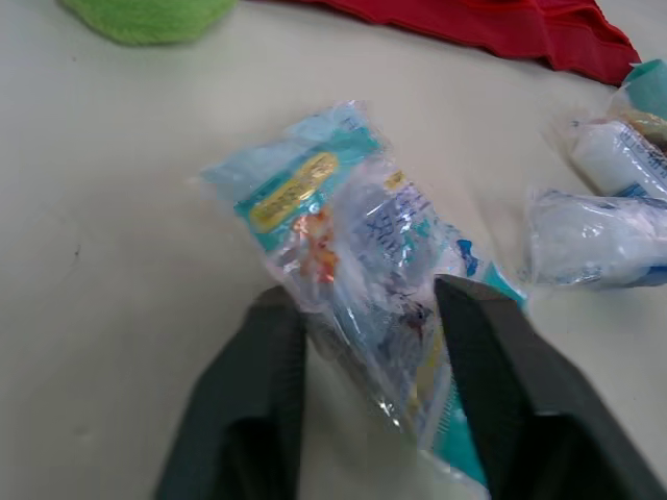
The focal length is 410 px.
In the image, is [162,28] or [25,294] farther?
[162,28]

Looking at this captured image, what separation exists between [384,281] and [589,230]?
3.67 inches

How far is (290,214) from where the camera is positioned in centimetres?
9.6

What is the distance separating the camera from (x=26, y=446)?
67 millimetres

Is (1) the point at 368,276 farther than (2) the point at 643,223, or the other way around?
(2) the point at 643,223

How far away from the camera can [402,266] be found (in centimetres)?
10.3

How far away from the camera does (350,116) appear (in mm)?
125

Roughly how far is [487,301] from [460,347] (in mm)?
13

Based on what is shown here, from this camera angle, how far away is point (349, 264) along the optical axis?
0.10 m

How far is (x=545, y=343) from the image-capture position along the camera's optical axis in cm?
6.7

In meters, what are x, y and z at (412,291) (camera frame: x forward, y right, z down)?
(0.101, 0.019, 0.010)

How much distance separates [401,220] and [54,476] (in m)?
0.09

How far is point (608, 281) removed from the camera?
149 mm

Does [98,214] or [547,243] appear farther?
[547,243]

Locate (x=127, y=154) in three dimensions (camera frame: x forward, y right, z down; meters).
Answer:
(0.100, -0.052, -0.024)

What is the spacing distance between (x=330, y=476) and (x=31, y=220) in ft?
0.27

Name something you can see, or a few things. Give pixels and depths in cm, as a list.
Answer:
- packet (354, 229): 10.1 cm

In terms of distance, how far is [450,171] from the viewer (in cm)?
16.1
